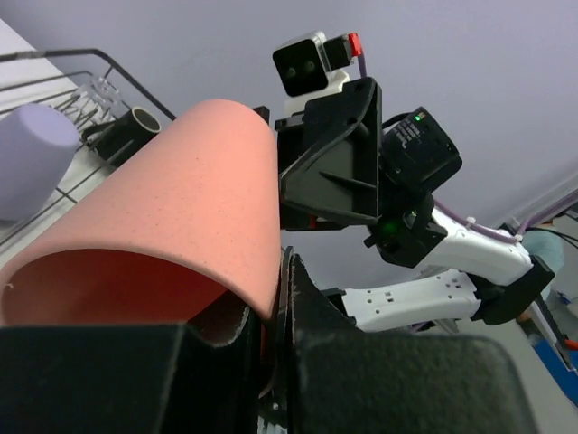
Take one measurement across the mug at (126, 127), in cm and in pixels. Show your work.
Actual span: about 9.4 cm
Edge pixels: (97, 152), (146, 110)
Span in pixels = sqrt((146 - 97)^2 + (152 - 110)^2) = 65 px
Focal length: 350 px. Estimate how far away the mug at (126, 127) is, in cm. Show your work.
Distance = focal length * actual span / span in pixels = 350 * 9.4 / 65 = 50.6 cm
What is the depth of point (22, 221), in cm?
38.6
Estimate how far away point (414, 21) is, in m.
0.597
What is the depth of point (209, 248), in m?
0.088
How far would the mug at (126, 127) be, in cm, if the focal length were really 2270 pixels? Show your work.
Distance = focal length * actual span / span in pixels = 2270 * 9.4 / 65 = 328.3 cm
